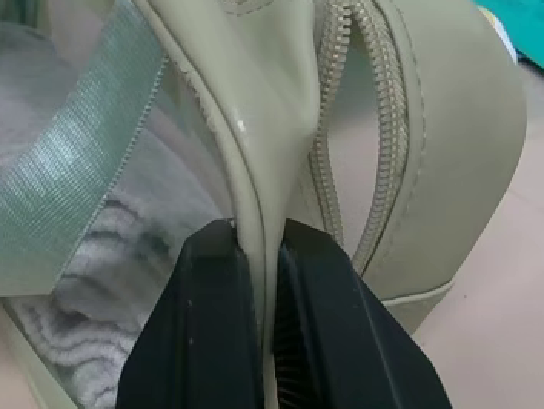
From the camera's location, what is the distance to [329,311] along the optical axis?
0.234ft

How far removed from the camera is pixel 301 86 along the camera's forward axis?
0.096m

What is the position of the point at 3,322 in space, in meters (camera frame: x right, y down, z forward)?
(-0.080, 0.035, 0.174)

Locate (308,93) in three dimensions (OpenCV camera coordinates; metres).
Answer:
(0.006, -0.017, 0.095)

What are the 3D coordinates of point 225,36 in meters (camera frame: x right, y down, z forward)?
(-0.007, -0.025, 0.089)

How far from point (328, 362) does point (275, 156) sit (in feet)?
0.101

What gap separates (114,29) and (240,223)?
4.6cm

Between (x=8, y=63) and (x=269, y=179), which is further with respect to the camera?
(x=8, y=63)

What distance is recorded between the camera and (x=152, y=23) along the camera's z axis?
9.2cm

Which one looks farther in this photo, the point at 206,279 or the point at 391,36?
the point at 391,36

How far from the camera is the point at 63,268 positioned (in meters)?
0.140

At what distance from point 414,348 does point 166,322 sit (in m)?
0.028

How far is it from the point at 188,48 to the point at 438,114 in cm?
5.1

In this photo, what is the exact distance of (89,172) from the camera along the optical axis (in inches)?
4.62

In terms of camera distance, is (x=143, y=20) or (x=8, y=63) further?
(x=8, y=63)

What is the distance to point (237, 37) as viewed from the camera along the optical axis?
9.4cm

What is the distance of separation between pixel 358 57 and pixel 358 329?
5.4cm

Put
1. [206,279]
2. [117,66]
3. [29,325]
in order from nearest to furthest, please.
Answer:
1. [206,279]
2. [117,66]
3. [29,325]

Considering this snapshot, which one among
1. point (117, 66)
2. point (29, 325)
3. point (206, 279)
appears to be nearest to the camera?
point (206, 279)

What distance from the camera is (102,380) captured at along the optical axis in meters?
0.146

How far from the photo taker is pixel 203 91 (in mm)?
84

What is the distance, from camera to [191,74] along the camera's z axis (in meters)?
0.086
